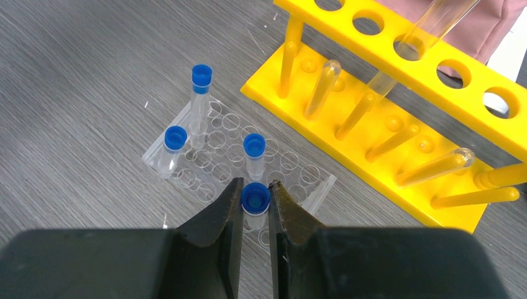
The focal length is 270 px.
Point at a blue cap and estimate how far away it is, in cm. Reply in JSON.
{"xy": [255, 192], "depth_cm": 11.9}
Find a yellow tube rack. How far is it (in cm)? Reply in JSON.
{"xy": [390, 143], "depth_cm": 19.1}
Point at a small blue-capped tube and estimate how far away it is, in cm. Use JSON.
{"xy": [255, 140], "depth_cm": 15.4}
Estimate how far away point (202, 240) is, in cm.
6.9
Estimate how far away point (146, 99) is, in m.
0.260
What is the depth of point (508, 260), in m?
0.221
